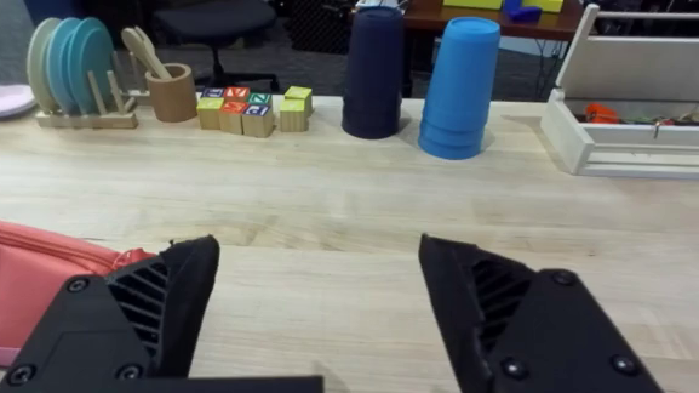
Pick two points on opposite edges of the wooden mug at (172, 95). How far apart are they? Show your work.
Physical size ≈ 7.9 cm
Endpoints: (166, 63), (178, 121)
Apparent size = √((178 − 166)² + (121 − 63)²) = 59 px
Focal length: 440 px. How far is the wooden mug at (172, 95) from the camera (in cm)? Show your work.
Distance = focal length × physical size / apparent size = 440 × 7.9 / 59 = 58.9 cm
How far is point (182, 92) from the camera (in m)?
0.564
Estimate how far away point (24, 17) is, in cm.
371.6
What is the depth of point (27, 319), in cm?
28.8
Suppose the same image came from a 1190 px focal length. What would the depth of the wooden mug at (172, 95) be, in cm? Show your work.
Distance = focal length × physical size / apparent size = 1190 × 7.9 / 59 = 159.3 cm
